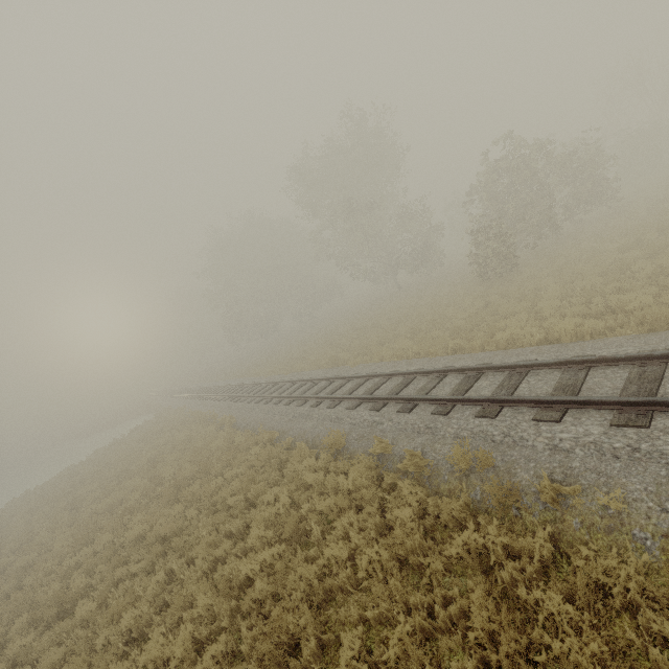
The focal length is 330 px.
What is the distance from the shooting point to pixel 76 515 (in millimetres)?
15688

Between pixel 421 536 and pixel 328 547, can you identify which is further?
pixel 328 547

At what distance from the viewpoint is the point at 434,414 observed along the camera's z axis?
8.36 m

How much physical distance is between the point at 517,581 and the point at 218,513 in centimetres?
811

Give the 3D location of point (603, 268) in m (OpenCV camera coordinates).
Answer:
(10.49, -2.59, 13.03)

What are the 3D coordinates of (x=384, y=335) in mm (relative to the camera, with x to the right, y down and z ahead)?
(2950, 31, 19875)

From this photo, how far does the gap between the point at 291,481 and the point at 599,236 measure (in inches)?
794

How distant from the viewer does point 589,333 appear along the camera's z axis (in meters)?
8.95

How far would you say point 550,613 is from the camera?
12.5 feet

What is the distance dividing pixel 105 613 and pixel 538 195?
25.9 m

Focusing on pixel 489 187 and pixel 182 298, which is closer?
pixel 489 187

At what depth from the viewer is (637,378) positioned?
610 centimetres

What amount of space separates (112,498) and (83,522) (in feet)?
4.64

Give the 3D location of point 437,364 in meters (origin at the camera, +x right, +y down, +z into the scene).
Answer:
(3.62, 1.05, 11.75)

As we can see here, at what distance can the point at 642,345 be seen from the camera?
7.29 metres

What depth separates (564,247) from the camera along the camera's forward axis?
20.1 m

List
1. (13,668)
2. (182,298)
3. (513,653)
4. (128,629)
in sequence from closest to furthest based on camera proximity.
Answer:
(513,653) → (128,629) → (13,668) → (182,298)

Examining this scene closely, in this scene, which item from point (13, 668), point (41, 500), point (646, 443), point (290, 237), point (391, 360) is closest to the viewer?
point (646, 443)

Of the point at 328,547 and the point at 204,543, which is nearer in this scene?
the point at 328,547

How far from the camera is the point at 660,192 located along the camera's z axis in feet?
66.2

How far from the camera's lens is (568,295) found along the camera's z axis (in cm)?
1277
